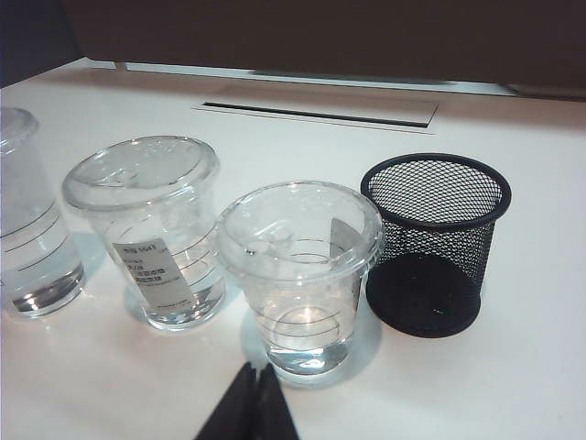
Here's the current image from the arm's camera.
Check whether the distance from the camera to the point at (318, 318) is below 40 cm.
yes
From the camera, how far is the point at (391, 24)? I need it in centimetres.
62.4 cm
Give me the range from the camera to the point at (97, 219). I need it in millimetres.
247 mm
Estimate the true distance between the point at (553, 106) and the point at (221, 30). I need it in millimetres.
551 mm
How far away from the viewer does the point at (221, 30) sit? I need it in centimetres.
74.9 cm
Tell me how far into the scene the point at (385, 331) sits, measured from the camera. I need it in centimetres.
30.1 cm
